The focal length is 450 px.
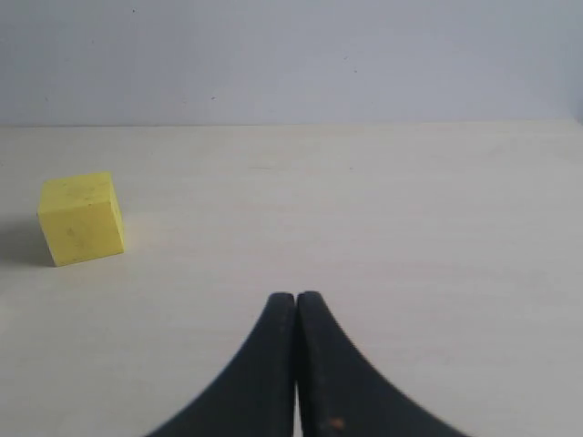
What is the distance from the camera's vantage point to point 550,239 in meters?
0.443

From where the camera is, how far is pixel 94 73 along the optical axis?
650 mm

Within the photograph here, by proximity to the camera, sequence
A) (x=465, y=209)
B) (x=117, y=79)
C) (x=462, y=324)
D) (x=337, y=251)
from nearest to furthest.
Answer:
(x=462, y=324)
(x=337, y=251)
(x=465, y=209)
(x=117, y=79)

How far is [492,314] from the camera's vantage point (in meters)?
0.362

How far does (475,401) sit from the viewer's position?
0.298 metres

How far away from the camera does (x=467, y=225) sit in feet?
1.527

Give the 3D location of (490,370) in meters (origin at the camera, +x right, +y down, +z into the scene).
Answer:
(0.141, 0.120, 0.318)

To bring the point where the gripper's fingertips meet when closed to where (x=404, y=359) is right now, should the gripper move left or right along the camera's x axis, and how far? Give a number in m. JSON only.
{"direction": "right", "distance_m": 0.082}

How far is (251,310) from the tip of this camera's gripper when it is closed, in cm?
25.7

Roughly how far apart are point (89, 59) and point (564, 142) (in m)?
0.671

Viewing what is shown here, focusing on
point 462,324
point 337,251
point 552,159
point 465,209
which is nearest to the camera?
point 462,324

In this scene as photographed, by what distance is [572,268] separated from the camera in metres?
0.408

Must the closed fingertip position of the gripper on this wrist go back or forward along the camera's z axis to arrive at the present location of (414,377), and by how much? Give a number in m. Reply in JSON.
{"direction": "forward", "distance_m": 0.194}

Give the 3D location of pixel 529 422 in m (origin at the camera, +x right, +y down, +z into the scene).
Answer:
(0.151, 0.140, 0.286)

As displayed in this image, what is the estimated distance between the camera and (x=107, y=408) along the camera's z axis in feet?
0.981

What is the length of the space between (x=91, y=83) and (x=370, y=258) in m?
0.488

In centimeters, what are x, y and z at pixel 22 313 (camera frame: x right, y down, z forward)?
(-21.8, 9.2, 36.9)

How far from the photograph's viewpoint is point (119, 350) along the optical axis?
33.8cm

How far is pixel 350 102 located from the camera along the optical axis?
67.2 cm

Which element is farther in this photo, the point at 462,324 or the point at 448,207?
the point at 448,207

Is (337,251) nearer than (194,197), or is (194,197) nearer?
(337,251)

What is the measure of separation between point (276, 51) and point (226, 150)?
0.515 ft

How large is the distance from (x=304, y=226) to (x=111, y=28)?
0.396 m

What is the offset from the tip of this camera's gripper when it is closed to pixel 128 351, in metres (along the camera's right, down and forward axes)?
(-0.121, 0.079, 0.216)

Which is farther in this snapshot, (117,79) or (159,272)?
(117,79)

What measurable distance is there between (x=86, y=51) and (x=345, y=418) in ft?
2.242

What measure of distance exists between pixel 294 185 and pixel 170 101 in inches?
10.28
